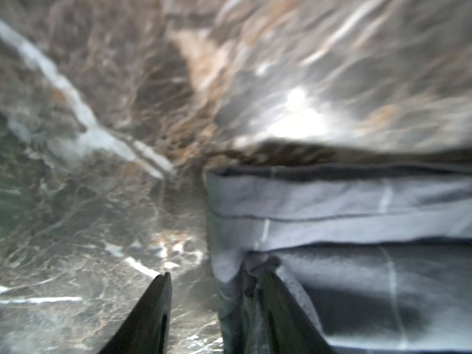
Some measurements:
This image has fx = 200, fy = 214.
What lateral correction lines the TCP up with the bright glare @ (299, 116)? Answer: right: 0.024 m
